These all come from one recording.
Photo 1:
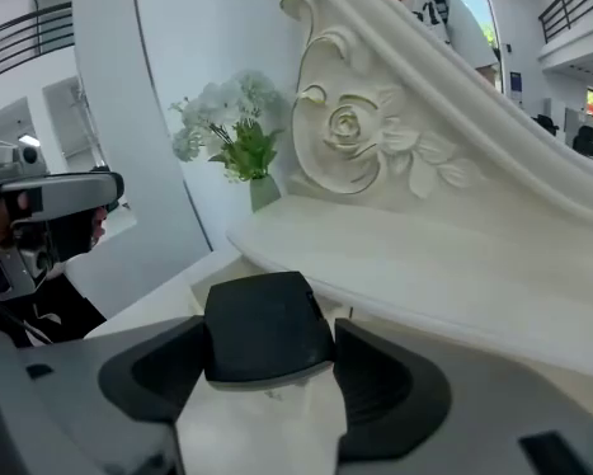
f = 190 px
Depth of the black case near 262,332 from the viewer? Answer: 9.9 centimetres
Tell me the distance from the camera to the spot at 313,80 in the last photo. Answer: 18.1 centimetres
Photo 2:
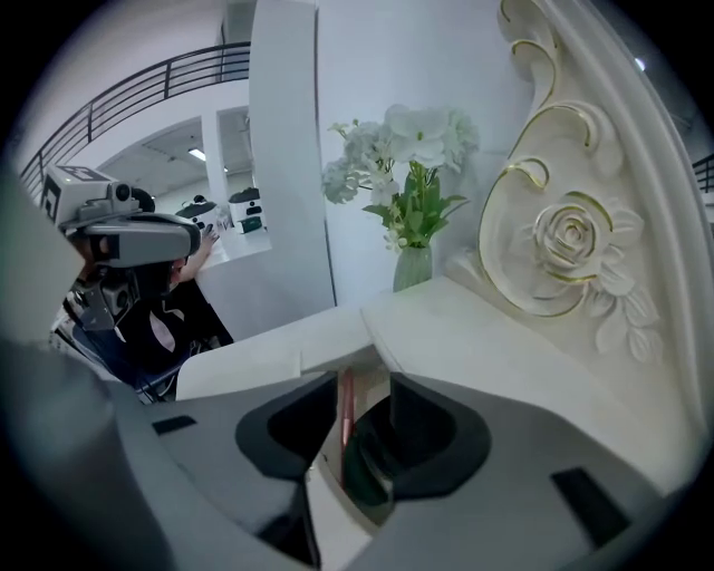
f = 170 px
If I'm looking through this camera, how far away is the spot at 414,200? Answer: 14.7 centimetres
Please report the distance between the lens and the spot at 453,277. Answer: 19.6 centimetres
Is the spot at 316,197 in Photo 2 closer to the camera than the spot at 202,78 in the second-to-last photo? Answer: No
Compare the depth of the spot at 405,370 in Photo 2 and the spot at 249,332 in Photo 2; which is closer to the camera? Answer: The spot at 405,370 in Photo 2
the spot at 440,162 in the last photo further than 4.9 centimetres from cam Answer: Yes
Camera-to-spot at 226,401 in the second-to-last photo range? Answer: 14.6 centimetres
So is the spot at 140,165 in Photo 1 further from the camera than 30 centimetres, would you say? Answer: Yes
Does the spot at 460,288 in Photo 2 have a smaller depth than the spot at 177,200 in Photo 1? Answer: Yes
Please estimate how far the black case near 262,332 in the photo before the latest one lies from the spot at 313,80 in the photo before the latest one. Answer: 24.8 centimetres
